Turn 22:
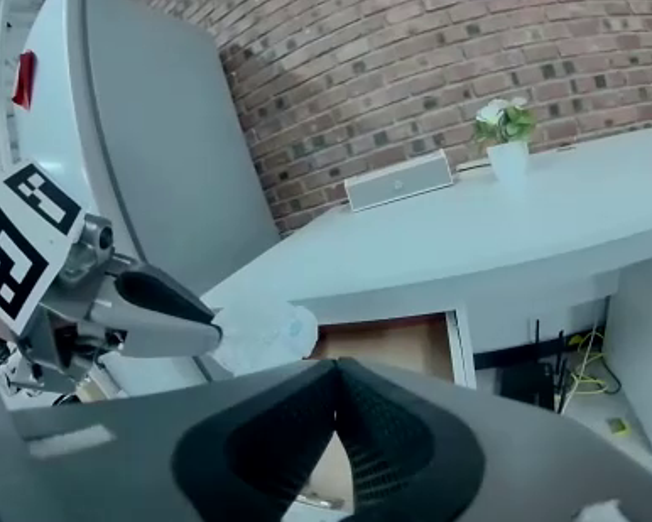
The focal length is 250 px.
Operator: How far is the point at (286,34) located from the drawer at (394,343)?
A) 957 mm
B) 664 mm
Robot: A)
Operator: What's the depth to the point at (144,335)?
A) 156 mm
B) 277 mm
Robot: A)
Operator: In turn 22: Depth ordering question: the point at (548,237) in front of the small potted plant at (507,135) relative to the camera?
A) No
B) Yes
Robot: B)
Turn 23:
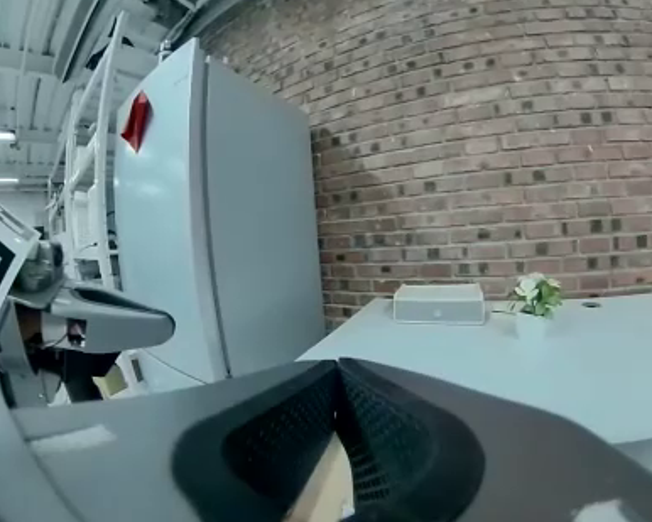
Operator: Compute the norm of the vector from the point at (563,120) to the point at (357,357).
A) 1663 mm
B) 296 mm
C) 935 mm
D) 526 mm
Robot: C)
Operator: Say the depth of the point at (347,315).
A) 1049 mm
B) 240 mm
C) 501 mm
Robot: A)
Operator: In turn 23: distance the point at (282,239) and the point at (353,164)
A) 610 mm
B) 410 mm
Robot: B)
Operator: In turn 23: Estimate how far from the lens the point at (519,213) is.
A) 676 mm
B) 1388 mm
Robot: A)
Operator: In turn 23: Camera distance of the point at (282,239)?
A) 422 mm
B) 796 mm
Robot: B)
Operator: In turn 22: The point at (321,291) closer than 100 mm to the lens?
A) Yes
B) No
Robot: B)
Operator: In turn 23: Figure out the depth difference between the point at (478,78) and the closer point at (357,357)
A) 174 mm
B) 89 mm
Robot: B)
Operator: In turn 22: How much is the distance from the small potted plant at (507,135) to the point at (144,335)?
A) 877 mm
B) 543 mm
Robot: B)
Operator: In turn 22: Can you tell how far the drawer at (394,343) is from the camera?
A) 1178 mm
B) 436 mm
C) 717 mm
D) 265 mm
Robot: B)
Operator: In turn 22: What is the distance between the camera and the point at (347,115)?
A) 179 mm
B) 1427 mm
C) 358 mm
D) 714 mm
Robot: D)
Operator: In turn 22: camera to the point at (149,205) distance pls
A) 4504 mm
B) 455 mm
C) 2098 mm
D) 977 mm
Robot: B)
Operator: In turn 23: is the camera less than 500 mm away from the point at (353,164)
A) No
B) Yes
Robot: A)
